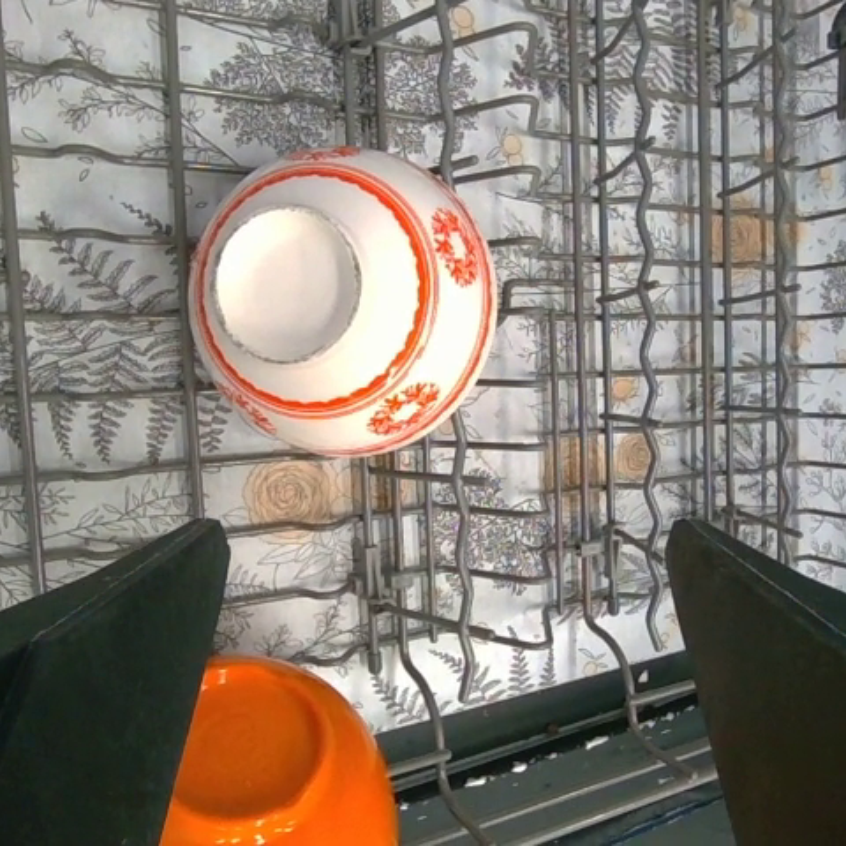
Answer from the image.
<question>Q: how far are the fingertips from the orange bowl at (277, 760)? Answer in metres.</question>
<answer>0.121 m</answer>
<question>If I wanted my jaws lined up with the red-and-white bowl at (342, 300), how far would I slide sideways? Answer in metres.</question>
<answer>left 0.033 m</answer>
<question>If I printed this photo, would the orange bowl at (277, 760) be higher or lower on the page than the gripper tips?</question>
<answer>lower</answer>
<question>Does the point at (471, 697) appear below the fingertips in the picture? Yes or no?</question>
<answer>yes</answer>
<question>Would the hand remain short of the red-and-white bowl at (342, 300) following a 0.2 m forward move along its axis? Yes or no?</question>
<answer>no</answer>
